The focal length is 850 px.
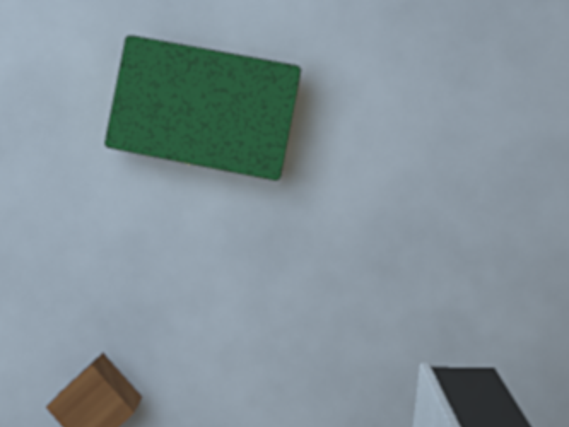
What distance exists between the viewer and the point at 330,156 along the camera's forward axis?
18.15 inches

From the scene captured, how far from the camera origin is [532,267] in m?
0.467

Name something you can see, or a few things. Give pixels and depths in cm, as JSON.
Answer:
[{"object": "sponge", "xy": [202, 106], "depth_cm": 41.7}, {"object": "cube", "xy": [94, 403], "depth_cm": 43.0}]

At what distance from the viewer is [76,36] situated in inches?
17.87

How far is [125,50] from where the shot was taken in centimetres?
41.5

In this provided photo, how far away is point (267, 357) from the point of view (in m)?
0.464

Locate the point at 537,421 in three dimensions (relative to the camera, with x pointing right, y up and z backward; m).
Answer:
(0.129, -0.106, -0.470)

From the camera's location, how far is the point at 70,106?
455 millimetres

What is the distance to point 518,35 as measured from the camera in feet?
1.514

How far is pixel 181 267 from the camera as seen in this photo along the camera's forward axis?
461 millimetres
